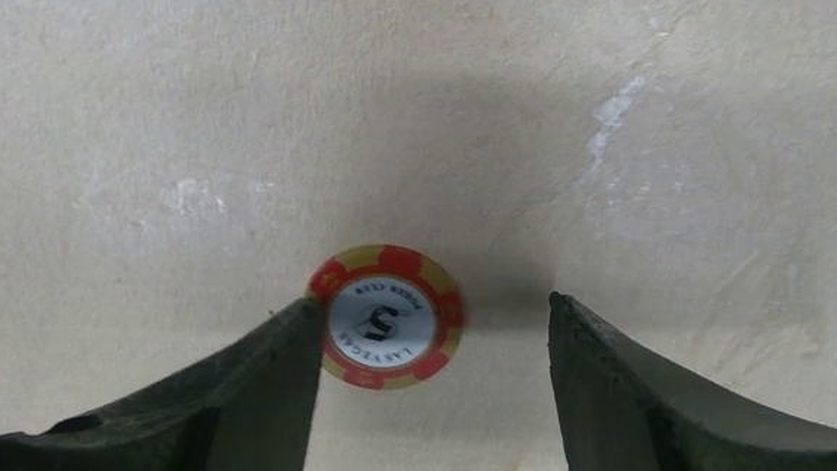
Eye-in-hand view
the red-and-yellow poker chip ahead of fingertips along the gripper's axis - 0.7 centimeters.
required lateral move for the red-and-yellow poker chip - Left.
